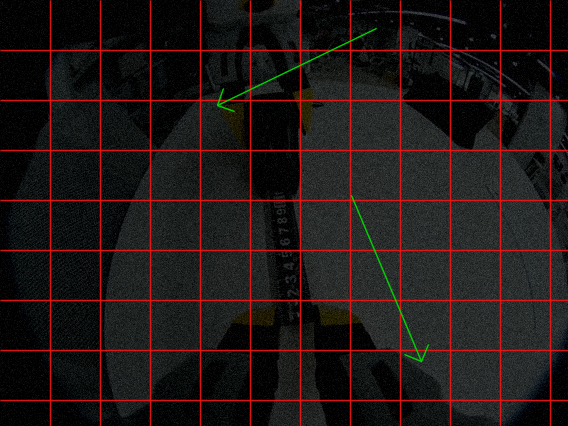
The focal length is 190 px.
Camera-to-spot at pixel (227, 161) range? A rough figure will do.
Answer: Approximately 22 centimeters.
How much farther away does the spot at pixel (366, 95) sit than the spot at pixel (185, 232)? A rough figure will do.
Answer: Approximately 20 centimeters.
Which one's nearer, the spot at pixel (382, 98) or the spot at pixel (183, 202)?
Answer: The spot at pixel (183, 202).
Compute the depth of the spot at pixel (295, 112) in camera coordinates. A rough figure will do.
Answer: Approximately 16 centimeters.
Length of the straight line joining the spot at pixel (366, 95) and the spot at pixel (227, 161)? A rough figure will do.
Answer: Approximately 38 centimeters.
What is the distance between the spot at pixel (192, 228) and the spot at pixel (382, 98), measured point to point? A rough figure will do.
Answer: Approximately 50 centimeters.
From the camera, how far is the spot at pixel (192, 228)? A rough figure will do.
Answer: Approximately 17 centimeters.
